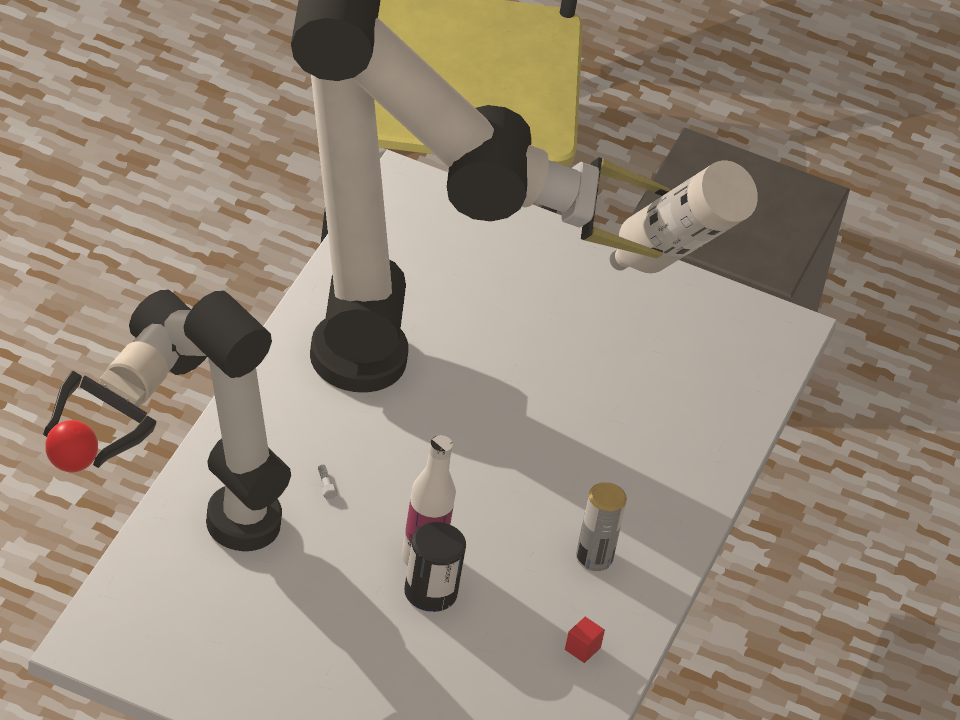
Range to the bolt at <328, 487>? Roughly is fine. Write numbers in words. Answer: Four hundred ninety centimetres.
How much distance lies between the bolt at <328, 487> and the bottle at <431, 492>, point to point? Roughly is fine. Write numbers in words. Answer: Twenty-three centimetres.
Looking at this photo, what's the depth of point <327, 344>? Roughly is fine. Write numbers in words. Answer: Five hundred one centimetres.
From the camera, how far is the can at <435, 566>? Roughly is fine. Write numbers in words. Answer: Four hundred seventy-two centimetres.
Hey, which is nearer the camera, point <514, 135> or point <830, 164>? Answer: Point <514, 135>.
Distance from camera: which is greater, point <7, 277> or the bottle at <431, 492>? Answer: Point <7, 277>.
